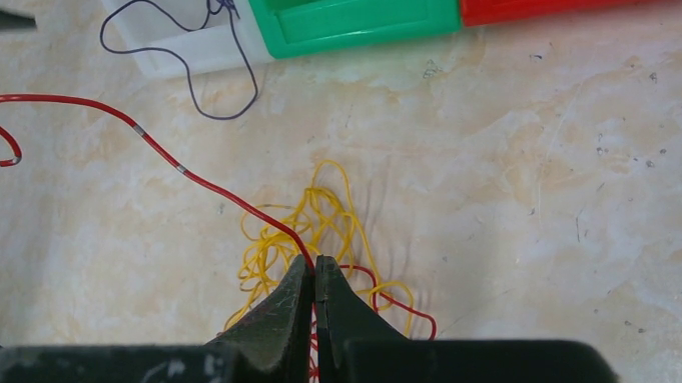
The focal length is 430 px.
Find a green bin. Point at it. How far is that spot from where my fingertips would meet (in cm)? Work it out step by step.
Where the fingertips would meet: pixel (317, 262), depth ≈ 14.9 cm
Green bin: pixel (329, 4), depth ≈ 24.6 cm
Forward = object depth - fingertip depth = 24.6 - 14.9 = 9.7 cm
Right of the fingertips ≈ 0.5 cm
Down from the fingertips ≈ -13.4 cm
Total distance = √(forward² + right² + down²) = √(9.7² + 0.5² + (-13.4)²) = 16.5 cm
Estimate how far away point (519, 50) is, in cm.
23.7
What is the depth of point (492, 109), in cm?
23.8
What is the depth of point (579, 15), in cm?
22.5
